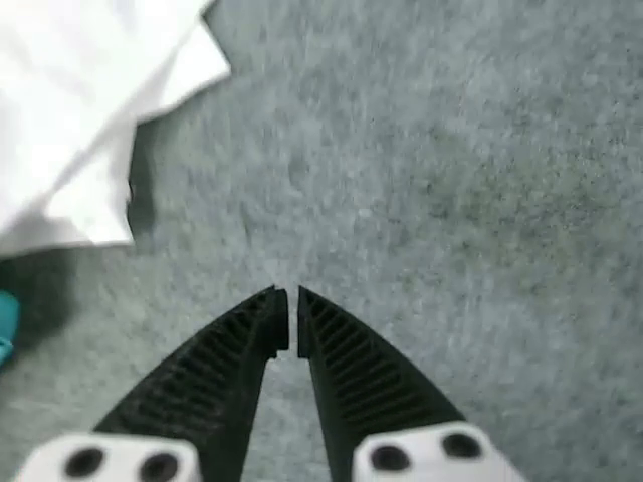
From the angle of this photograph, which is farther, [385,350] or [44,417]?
[44,417]

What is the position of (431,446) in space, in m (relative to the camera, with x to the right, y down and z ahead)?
(0.019, 0.035, 0.076)

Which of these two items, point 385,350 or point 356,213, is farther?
point 356,213

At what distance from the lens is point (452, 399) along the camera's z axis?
205 mm

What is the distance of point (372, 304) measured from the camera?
0.203 m

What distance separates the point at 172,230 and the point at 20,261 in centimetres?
7.5

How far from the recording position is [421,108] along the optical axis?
0.649 ft

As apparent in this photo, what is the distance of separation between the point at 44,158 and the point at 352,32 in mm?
149

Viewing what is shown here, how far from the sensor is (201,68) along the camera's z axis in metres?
0.202

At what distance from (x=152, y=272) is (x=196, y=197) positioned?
4.0cm

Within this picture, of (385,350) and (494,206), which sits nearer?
(385,350)

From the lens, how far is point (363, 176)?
0.201 m

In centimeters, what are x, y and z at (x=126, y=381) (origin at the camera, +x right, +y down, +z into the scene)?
(-8.8, 6.7, 21.3)

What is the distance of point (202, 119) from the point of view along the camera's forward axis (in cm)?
20.5

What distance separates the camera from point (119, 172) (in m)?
0.202

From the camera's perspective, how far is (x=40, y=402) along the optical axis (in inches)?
8.57

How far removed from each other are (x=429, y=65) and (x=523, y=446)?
173 millimetres

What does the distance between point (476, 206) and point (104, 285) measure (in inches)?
6.74

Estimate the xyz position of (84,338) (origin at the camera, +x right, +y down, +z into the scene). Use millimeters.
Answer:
(-108, 48, 214)

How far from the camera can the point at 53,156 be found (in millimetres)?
209

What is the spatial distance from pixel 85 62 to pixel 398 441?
0.682 ft
